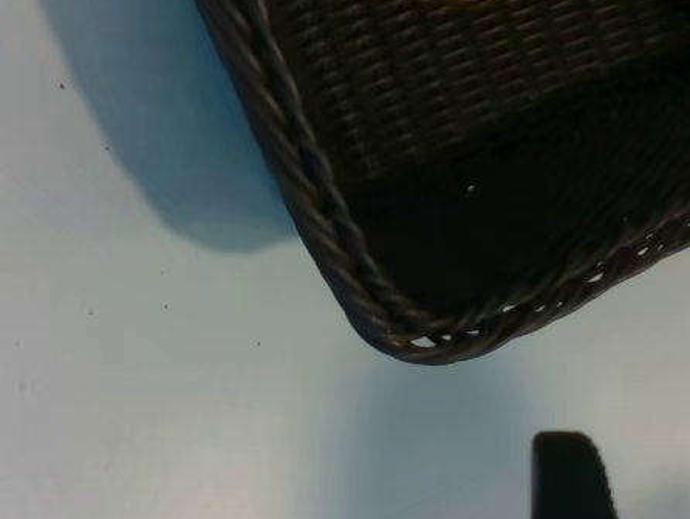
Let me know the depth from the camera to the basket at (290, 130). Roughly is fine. 18 centimetres
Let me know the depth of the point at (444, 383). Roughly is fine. 27 centimetres
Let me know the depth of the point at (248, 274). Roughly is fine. 24 centimetres
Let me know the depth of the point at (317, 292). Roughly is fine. 25 centimetres
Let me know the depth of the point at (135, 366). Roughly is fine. 23 centimetres
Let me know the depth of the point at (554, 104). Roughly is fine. 26 centimetres
